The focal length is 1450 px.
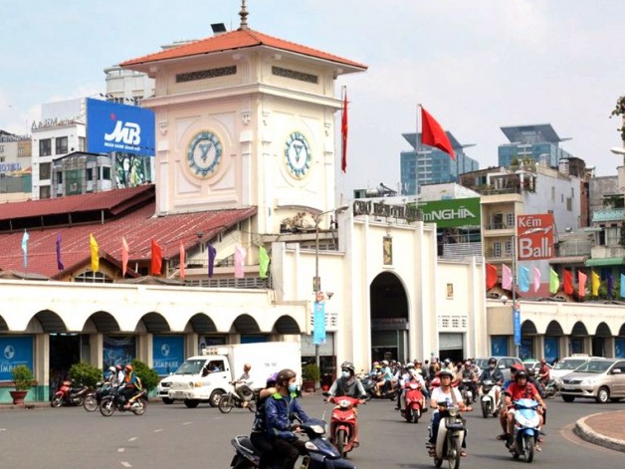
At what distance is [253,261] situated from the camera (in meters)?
75.0

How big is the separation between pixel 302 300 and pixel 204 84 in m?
17.3

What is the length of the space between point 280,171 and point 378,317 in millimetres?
9572

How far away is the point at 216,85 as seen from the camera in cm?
7729

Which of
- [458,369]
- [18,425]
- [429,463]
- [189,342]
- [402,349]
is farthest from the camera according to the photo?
[402,349]

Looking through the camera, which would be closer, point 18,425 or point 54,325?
point 18,425

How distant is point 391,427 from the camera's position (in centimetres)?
3541

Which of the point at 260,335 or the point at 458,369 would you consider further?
the point at 260,335

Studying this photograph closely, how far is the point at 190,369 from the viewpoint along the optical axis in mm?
48821

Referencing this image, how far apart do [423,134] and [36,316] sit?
27640 mm

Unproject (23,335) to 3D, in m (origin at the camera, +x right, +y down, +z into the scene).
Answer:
(-10.88, 3.79, 54.21)

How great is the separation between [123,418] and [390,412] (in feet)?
28.0

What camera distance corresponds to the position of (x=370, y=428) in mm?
34888

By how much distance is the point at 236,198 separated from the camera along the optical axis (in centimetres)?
7752

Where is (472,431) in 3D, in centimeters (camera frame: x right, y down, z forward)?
(373, 461, 3416)

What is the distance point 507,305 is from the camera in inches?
3162

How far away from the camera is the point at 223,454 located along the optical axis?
2592 centimetres

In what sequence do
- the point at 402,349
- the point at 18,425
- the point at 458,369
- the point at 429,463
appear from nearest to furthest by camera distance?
1. the point at 429,463
2. the point at 18,425
3. the point at 458,369
4. the point at 402,349

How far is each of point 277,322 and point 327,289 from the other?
15.2ft

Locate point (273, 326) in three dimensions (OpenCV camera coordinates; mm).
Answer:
(-1738, 4049, 64176)

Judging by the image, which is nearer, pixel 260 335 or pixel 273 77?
pixel 260 335

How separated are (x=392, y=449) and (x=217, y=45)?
5092cm

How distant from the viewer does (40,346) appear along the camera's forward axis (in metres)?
54.6
